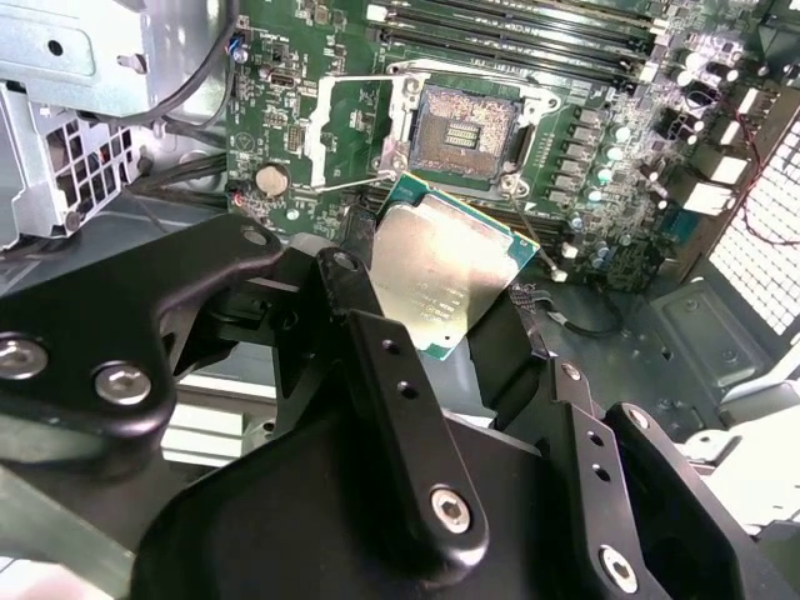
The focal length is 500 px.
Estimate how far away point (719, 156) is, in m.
0.28
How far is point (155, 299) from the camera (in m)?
0.08
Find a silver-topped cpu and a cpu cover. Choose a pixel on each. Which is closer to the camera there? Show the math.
Silver-topped cpu: pixel (444, 279), depth ≈ 14.4 cm
Cpu cover: pixel (353, 125), depth ≈ 30.1 cm
Depths: 14.4 < 30.1
Closer to the camera: silver-topped cpu
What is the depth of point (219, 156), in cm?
32.7
